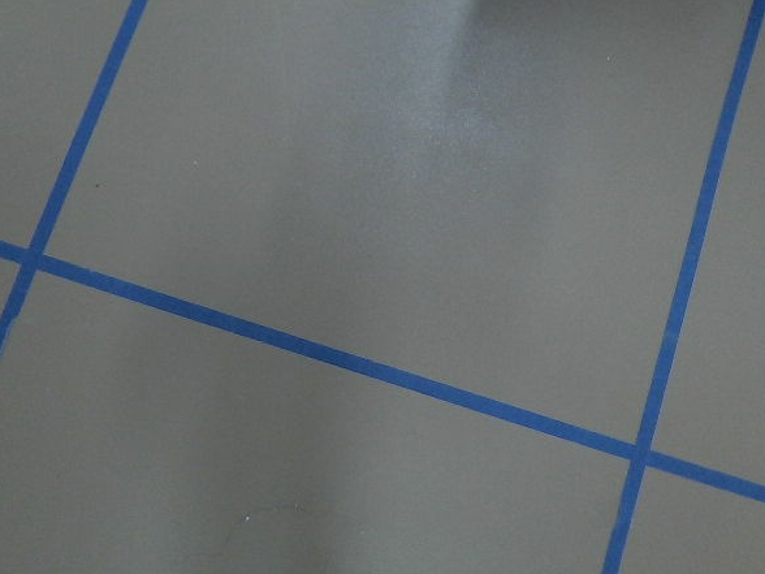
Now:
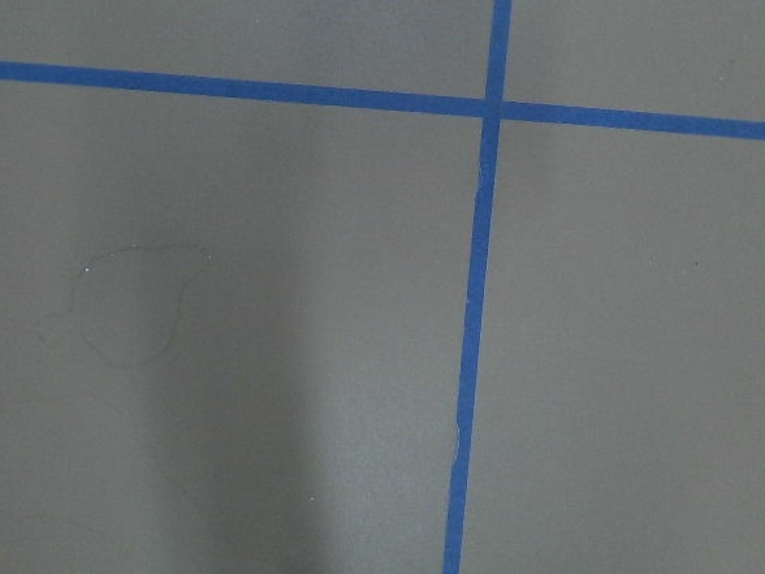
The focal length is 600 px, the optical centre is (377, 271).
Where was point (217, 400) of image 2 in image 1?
out of view
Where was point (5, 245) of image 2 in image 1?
[178, 479]
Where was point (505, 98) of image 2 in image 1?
[653, 447]
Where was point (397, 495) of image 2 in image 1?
out of view
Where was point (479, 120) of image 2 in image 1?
[627, 462]
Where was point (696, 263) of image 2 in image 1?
out of view
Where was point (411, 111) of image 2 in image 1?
[570, 441]
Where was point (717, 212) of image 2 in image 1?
out of view
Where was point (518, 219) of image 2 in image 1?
[646, 561]
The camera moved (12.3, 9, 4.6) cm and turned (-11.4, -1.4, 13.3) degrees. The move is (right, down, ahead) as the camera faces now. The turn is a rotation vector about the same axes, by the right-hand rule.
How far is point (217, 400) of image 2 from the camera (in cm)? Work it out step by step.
Same point in image 1: out of view, so can't triangulate
Depth by eye ~ 34.9 cm
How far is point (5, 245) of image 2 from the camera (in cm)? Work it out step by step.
Same point in image 1: (178, 479)
Lens distortion: small
With the camera's turn undone = (178, 479) rotated by (11.4, 1.4, -13.3) degrees = (241, 388)
Parallax in x = 241 - 5 = 236 px
Pixels from centre = 241 - 377 = -136 px
Depth = (focal length * move right - pixels from centre * move ahead) / parallax = (600 * 12.3 - (-136) * 4.6) / 236 = (7380 - (-625.6)) / 236 = 8005.6 / 236 = 33.9 cm
